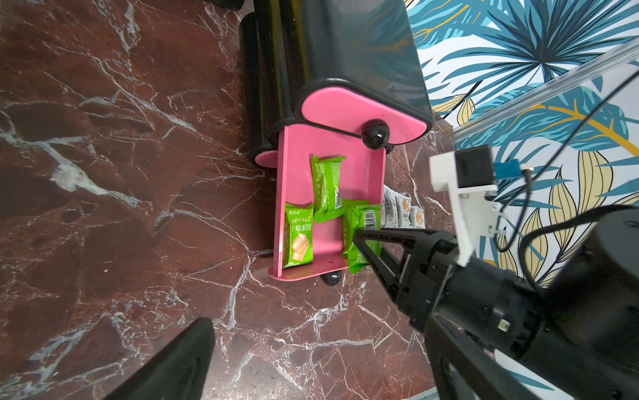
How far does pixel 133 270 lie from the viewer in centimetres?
21.7

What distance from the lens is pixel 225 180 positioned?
0.291m

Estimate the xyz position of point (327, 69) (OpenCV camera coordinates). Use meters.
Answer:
(0.008, -0.104, 0.191)

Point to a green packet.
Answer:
(360, 220)

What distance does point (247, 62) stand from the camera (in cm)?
30.8

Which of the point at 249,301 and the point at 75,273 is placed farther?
the point at 249,301

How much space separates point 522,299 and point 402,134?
196mm

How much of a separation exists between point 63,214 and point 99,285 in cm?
6.7

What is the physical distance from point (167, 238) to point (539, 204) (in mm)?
886

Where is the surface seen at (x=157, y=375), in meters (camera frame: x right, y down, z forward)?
(-0.046, 0.047, 0.064)

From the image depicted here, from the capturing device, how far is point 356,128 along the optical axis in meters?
0.252

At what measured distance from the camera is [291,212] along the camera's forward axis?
263mm

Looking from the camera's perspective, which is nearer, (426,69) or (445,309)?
(445,309)

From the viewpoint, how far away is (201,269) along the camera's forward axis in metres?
0.251

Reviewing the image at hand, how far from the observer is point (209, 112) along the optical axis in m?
0.300

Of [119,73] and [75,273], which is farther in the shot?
[119,73]

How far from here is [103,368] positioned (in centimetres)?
19.1

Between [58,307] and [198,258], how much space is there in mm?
107
